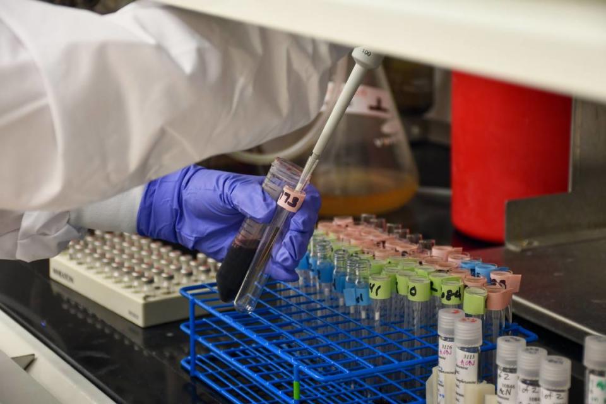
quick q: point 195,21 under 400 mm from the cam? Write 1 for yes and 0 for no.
0
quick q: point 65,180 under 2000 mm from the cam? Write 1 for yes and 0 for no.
1
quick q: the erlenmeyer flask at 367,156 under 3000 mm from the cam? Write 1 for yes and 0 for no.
1
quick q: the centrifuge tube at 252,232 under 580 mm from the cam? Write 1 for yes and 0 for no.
0
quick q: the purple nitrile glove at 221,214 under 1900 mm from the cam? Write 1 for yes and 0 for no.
1
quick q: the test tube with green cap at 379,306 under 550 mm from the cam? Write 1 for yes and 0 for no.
0
